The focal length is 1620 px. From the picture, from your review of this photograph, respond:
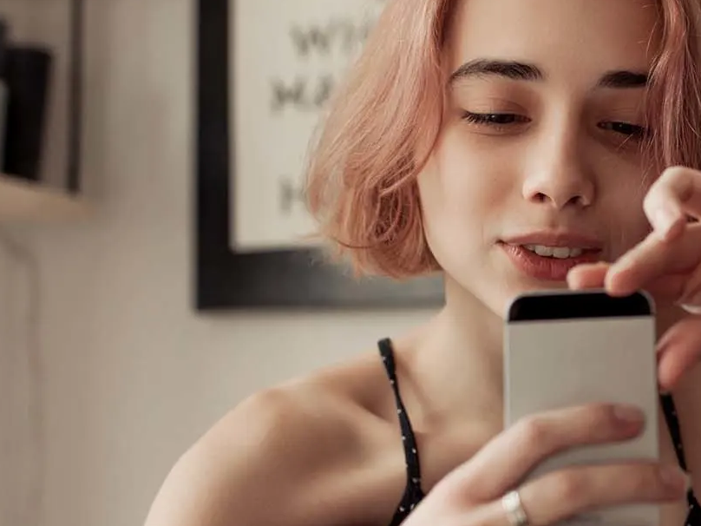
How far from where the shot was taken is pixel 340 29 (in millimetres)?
1810

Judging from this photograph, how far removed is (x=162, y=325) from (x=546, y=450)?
1303mm

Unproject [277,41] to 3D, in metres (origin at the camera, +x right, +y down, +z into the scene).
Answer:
(-0.08, -0.25, 1.85)

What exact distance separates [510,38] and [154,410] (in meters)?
1.15

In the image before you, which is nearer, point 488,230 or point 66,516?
point 488,230

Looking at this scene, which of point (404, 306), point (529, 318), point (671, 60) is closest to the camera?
point (529, 318)

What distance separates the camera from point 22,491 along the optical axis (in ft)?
6.41

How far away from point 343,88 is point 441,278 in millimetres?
699

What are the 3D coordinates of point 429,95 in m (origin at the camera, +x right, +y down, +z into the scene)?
(0.04, -0.09, 0.84)

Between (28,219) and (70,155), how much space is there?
0.09m

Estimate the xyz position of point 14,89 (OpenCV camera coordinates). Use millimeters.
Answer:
(-361, -188, 1818)

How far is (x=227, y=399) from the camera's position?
185 centimetres

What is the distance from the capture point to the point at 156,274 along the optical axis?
6.27 feet

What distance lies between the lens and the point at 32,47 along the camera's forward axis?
184 cm

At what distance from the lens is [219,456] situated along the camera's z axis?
0.87m

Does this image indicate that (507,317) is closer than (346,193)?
Yes

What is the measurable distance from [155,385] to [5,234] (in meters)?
0.26

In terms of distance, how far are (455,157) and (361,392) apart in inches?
7.1

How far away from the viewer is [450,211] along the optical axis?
0.84 meters

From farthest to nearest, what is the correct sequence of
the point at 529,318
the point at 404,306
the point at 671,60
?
the point at 404,306 → the point at 671,60 → the point at 529,318

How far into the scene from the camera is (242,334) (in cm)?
185

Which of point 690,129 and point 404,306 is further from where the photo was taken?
point 404,306

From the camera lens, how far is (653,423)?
2.10 ft
